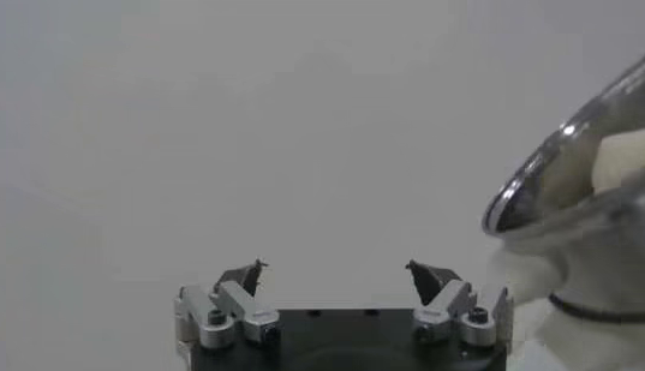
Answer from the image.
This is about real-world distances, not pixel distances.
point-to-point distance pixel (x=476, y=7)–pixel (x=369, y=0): 7.2 inches
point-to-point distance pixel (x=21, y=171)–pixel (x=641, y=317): 27.9 inches
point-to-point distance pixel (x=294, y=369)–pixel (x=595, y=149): 15.8 inches
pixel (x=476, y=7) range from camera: 26.2 inches
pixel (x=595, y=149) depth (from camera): 15.8 inches
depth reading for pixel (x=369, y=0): 25.5 inches
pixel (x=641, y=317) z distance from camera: 8.6 inches
